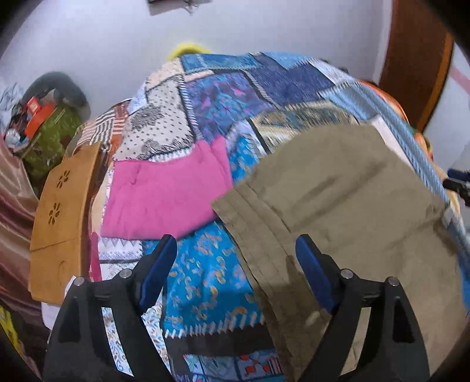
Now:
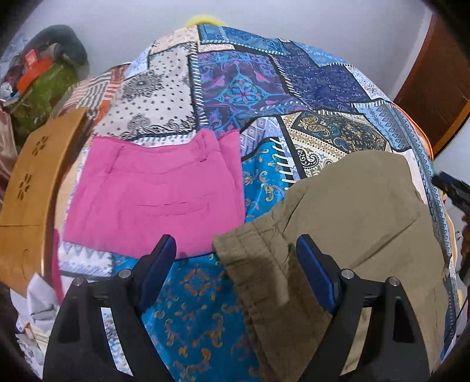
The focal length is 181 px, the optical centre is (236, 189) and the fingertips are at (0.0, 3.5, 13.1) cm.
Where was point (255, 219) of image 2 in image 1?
[237, 186]
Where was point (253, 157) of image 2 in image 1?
[235, 151]
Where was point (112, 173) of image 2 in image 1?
[136, 184]
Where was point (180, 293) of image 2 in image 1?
[195, 254]
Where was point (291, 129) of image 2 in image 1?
[258, 125]
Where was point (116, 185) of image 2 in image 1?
[139, 192]
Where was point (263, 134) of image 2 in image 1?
[239, 133]
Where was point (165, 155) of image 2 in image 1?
[174, 165]
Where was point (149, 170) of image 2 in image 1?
[163, 177]
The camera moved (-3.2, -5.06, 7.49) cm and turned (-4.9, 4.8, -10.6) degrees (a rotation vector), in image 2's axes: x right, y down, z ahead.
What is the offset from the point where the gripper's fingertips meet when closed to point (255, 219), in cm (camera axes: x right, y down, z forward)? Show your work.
Same point in image 1: (237, 186)
Lens distortion: small
Without the rotation = (237, 186) rotated by (4.9, -4.8, 10.6) degrees = (224, 169)
Shift in y = 169 - 219 = -50 px
Pixels from centre = 169 - 189 = -20 px
Depth = (focal length × move down - pixels from centre × move ahead) / shift = (181 × (-5.06) - (-20) × 7.49) / (-50) = (-915.86 - (-149.8)) / (-50) = -766.06 / (-50) = 15.3 cm
Right of the camera = (x - centre x) × depth / focal length = (255 - 236) × 15.3 / 181 = 1.6 cm
Down from the camera = (y - centre y) × depth / focal length = (219 - 189) × 15.3 / 181 = 2.5 cm
From the fingertips = (right, down, depth) - fingertips = (1.6, 2.5, 15.3) - (0.0, 3.5, 13.1) = (1.6, -1.0, 2.2) cm
Between the fingers? no
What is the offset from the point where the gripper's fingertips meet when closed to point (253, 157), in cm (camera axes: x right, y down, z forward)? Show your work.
Same point in image 1: (235, 151)
Lens distortion: small
Without the rotation = (235, 151) rotated by (4.9, -4.8, 10.6) degrees = (228, 134)
Shift in x = 228 - 253 = -25 px
Pixels from centre = 228 - 236 = -8 px
Depth = (focal length × move right - pixels from centre × move ahead) / shift = (181 × (-3.2) - (-8) × 7.49) / (-25) = (-579.2 - (-59.92)) / (-25) = -519.28 / (-25) = 20.8 cm
Right of the camera = (x - centre x) × depth / focal length = (253 - 236) × 20.8 / 181 = 2.0 cm
Down from the camera = (y - centre y) × depth / focal length = (157 - 189) × 20.8 / 181 = -3.7 cm
From the fingertips = (right, down, depth) - fingertips = (2.0, -3.7, 20.8) - (0.0, 3.5, 13.1) = (2.0, -7.2, 7.7) cm
Between the fingers? no
